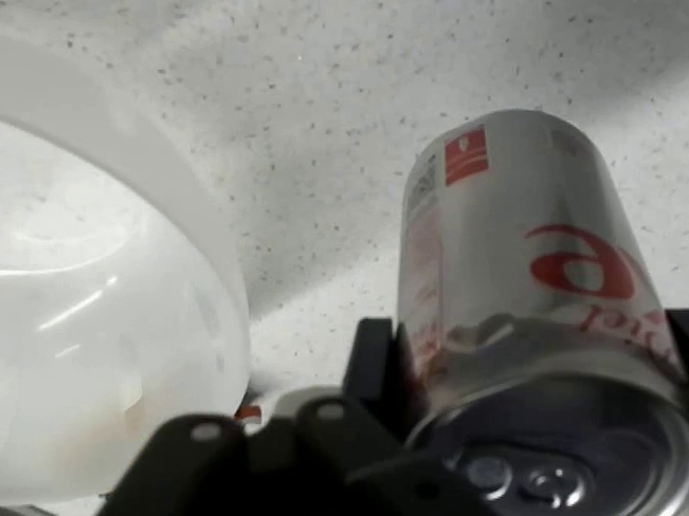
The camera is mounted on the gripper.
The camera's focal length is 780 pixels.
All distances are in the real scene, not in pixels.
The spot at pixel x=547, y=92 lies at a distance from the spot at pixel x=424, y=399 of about 201 mm.
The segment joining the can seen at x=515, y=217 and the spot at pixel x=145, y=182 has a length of 106 mm.
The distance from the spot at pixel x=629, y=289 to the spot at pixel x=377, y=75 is 173 mm.
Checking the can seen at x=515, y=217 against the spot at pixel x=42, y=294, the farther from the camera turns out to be the spot at pixel x=42, y=294.
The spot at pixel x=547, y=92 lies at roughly 299 mm from the camera.
